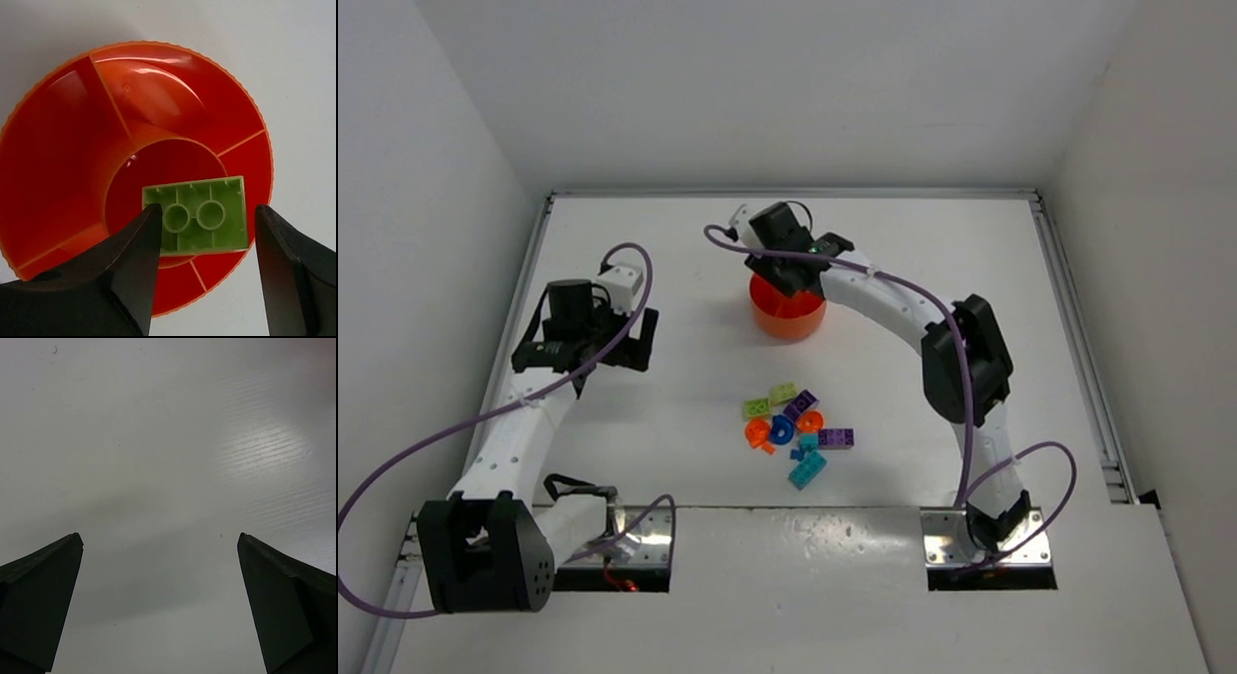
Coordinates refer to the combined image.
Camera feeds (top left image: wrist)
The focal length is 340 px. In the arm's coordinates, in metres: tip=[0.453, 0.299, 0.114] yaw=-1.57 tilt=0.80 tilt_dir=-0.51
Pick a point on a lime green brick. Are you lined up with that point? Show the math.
Lime green brick: at (195, 216)
Spot straight below the gripper: (207, 209)
Gap right in the picture ≈ -0.009 m
Gap up in the picture ≈ 0.000 m
Picture right, in the arm's axes = (cos(yaw), sin(yaw)) = (cos(-1.57), sin(-1.57)) = (0.001, -1.000)
Picture up, in the arm's axes = (-sin(yaw), cos(yaw)) = (1.000, 0.001)
Move = gap right × picture right + gap up × picture up = -0.009 × (0.001, -1.000) + 0.000 × (1.000, 0.001) = (0.000, 0.009) m
Target = tip + move = (0.453, 0.299) + (0.000, 0.009) = (0.453, 0.308) m
Distance to move = √(0.000² + 0.009²) = 0.009 m
Lined up (within 0.02 m)? 0.009 < 0.02, so yes
